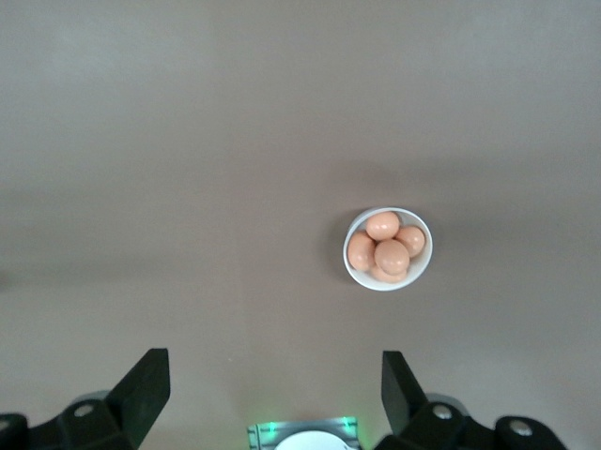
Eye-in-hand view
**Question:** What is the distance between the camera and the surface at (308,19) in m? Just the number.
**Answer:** 0.42

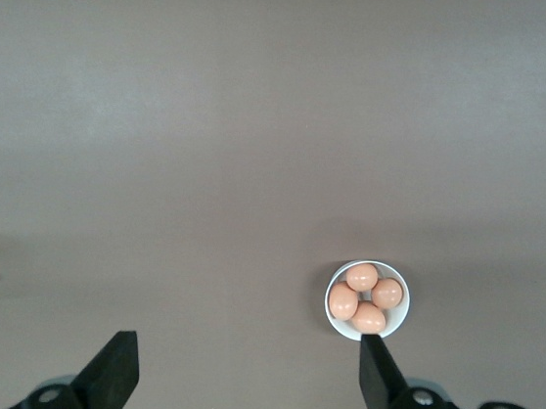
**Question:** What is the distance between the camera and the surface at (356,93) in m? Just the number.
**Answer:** 0.53

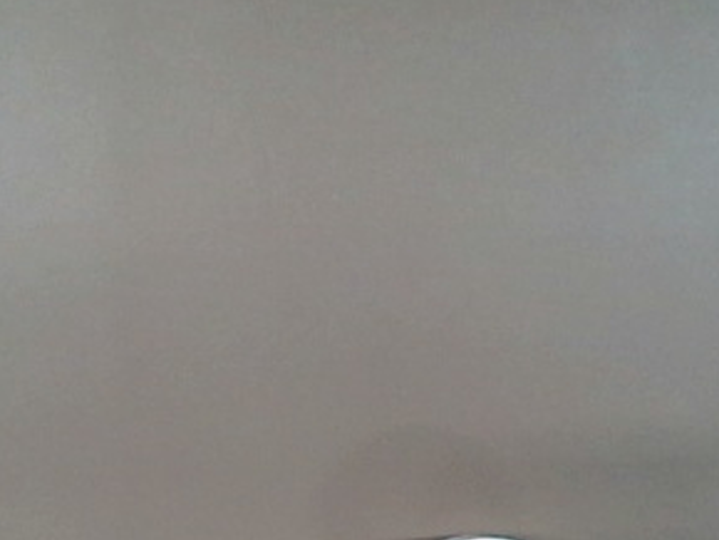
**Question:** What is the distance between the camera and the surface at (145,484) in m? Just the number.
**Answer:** 0.54

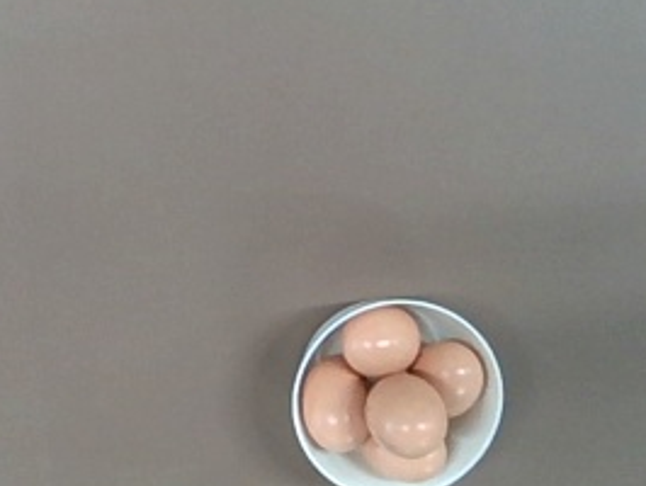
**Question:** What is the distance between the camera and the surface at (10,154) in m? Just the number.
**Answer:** 0.52

